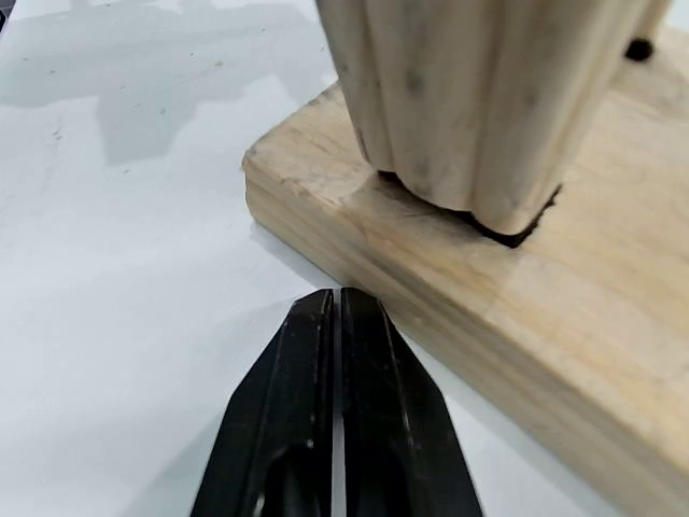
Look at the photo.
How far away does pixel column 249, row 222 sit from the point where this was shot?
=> The camera is 104 mm from pixel column 249, row 222.
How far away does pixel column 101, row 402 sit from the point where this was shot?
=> The camera is 83 mm from pixel column 101, row 402.
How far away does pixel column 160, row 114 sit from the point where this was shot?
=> The camera is 135 mm from pixel column 160, row 114.
